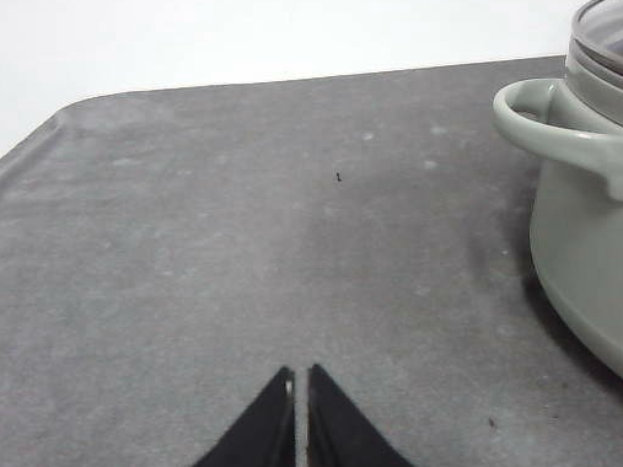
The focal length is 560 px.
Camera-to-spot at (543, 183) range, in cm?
Approx. 27.2 centimeters
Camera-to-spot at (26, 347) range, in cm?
Approx. 32.3 centimeters
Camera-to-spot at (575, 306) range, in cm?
Approx. 25.1 centimeters
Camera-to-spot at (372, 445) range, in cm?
Approx. 9.0 centimeters
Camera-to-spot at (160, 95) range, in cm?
Approx. 73.9 centimeters
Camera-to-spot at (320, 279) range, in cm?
Approx. 35.3 centimeters
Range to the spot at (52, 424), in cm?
Approx. 27.2 centimeters
